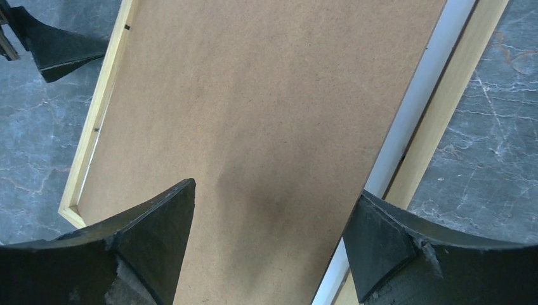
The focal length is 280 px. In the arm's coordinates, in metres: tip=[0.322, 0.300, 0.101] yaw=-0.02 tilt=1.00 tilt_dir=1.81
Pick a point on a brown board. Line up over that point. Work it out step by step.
Brown board: at (260, 86)
Where the gripper would land: (264, 184)
Gap right in the picture ≈ -0.003 m
Gap up in the picture ≈ 0.056 m
Picture right, in the arm's axes = (cos(yaw), sin(yaw)) = (cos(-0.02), sin(-0.02)) = (1.000, -0.020)
Picture up, in the arm's axes = (-sin(yaw), cos(yaw)) = (0.020, 1.000)
Move = gap right × picture right + gap up × picture up = -0.003 × (1.000, -0.020) + 0.056 × (0.020, 1.000) = (-0.002, 0.056) m
New position = tip + move = (0.322, 0.300) + (-0.002, 0.056) = (0.320, 0.356) m
Length of the move = √((-0.002)² + 0.056²) = 0.056 m
Lined up before the move (within 0.02 m)? 0.056 ≥ 0.02, so no
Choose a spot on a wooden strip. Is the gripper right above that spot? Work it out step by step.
Wooden strip: at (454, 89)
Where the gripper would land: (264, 184)
Gap right in the picture ≈ 0.108 m
Gap up in the picture ≈ 0.063 m
Picture right, in the arm's axes = (cos(yaw), sin(yaw)) = (cos(-0.02), sin(-0.02)) = (1.000, -0.020)
Picture up, in the arm's axes = (-sin(yaw), cos(yaw)) = (0.020, 1.000)
Move = gap right × picture right + gap up × picture up = 0.108 × (1.000, -0.020) + 0.063 × (0.020, 1.000) = (0.109, 0.061) m
New position = tip + move = (0.322, 0.300) + (0.109, 0.061) = (0.431, 0.361) m
Length of the move = √(0.109² + 0.061²) = 0.125 m
Lined up (within 0.02 m)? 0.125 ≥ 0.02, so no
